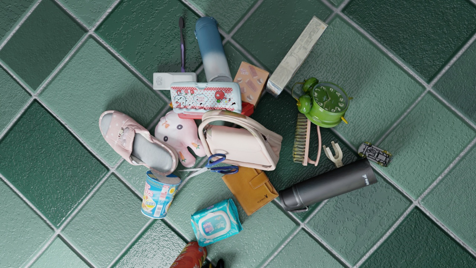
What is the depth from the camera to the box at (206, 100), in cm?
85.7
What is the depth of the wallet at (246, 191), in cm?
93.7
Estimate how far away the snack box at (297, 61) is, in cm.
85.5
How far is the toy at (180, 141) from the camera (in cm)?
94.4
